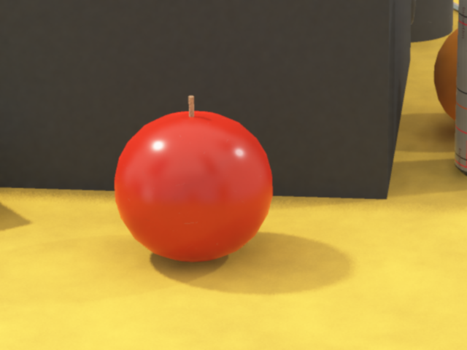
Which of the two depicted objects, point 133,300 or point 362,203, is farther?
point 362,203

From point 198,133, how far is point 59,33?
14.5cm

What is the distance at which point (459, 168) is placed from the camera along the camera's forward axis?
940 millimetres

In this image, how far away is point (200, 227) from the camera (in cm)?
78.9

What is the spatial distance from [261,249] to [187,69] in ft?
0.392

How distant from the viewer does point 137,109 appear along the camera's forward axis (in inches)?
35.85

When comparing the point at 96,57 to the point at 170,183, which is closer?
the point at 170,183

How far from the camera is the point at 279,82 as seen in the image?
0.894 meters

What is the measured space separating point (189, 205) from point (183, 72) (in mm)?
135

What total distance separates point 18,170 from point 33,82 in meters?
0.053

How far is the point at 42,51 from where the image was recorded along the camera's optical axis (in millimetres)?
908

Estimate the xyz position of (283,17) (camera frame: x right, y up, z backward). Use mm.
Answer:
(27, 84, -882)

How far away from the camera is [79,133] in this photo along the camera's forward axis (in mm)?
920

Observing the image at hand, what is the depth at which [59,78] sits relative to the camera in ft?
2.990

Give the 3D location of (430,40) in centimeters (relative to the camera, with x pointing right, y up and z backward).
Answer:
(14.8, 10.1, -124.1)

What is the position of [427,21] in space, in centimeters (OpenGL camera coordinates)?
(14.6, 11.5, -123.5)

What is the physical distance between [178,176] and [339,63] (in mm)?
144

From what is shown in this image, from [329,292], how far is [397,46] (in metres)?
0.240

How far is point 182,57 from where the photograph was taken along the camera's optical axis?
0.897 meters

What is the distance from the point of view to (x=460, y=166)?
939 mm

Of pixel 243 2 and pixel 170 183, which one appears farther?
pixel 243 2
